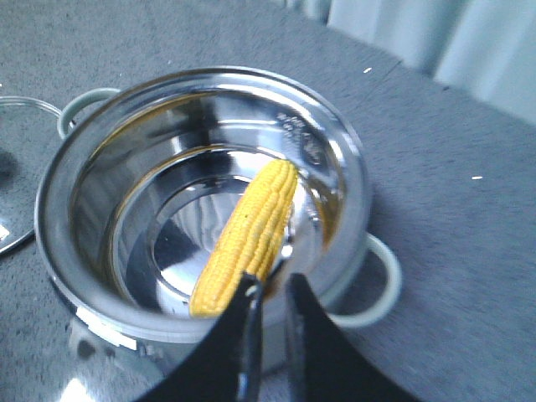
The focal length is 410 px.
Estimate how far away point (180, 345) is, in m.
0.240
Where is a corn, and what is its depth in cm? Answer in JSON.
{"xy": [248, 244], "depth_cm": 30.9}
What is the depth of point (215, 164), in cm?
40.7
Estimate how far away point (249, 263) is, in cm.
30.1
